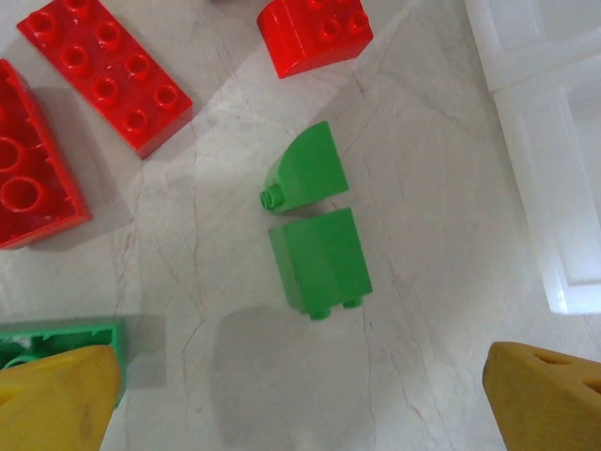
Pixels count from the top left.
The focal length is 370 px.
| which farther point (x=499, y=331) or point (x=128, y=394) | Point (x=499, y=331) |
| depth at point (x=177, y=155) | 17 cm |
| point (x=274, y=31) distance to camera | 18 cm |
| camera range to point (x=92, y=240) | 16 cm |
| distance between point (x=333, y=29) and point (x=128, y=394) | 19 cm |
